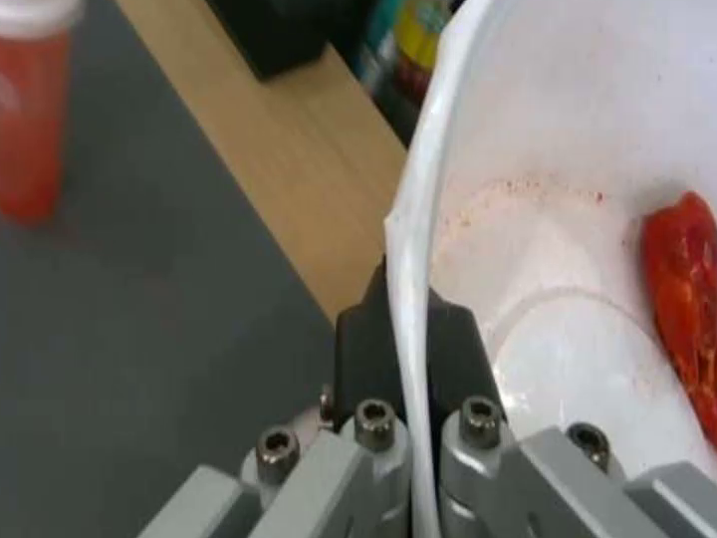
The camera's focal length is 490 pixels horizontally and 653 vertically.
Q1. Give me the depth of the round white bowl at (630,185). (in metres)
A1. 0.206 metres.

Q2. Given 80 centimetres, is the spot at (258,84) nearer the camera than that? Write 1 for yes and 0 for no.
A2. 1

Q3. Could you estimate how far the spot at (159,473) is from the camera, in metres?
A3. 0.391 metres.

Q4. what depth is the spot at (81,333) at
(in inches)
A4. 16.0 inches.

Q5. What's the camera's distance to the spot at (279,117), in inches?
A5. 24.6 inches.

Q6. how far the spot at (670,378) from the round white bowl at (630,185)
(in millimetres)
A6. 62 millimetres.

